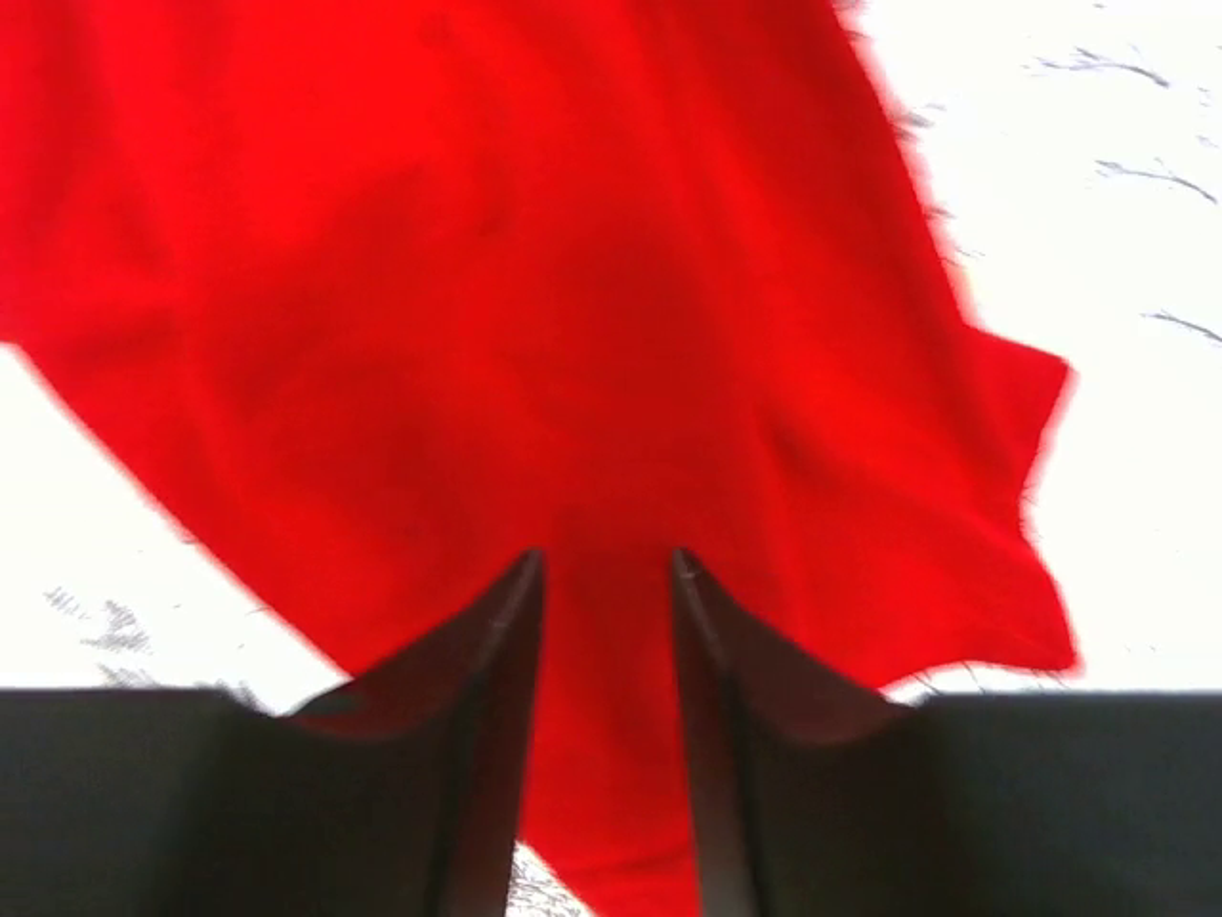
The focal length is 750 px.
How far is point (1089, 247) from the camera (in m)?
0.155
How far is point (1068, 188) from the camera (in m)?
0.151
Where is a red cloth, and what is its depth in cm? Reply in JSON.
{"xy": [417, 291], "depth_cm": 15.1}
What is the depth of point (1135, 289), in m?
0.157
